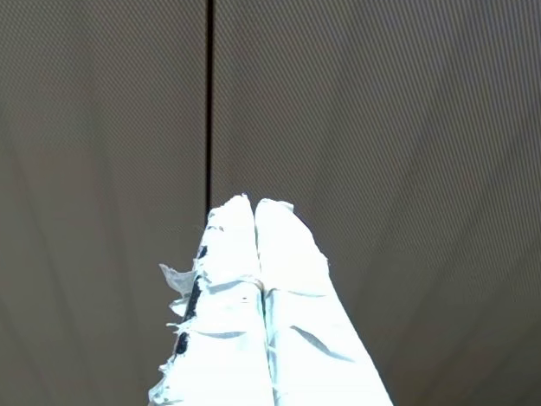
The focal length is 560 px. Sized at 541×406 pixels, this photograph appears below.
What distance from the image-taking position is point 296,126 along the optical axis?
0.275 metres

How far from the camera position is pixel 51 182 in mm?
292

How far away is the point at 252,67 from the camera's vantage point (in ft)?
0.821

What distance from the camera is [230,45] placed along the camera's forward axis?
9.52 inches

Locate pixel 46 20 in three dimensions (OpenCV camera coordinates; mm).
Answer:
(-91, -74, 227)

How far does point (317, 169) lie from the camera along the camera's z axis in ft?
0.972

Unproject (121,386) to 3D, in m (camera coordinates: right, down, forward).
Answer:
(-0.131, 0.162, 0.477)

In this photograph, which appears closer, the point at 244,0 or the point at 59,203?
the point at 244,0

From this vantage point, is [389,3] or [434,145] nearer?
[389,3]

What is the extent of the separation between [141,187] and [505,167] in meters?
0.187

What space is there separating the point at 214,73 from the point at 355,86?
2.46 inches

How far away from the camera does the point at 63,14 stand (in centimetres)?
22.6

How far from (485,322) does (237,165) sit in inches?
9.51

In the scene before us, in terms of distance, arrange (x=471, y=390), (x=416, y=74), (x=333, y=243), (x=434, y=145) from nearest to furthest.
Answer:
(x=416, y=74) → (x=434, y=145) → (x=333, y=243) → (x=471, y=390)

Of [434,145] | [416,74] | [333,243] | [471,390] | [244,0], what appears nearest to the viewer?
[244,0]

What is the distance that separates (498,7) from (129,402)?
0.431m

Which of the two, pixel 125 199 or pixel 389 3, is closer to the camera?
pixel 389 3

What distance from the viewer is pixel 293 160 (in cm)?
29.1

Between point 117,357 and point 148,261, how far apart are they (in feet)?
0.445

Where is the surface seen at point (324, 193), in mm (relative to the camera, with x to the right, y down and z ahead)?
(28, -4, 310)

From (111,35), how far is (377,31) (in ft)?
0.357

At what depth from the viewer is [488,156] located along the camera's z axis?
0.299 metres

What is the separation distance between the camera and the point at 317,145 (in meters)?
0.284
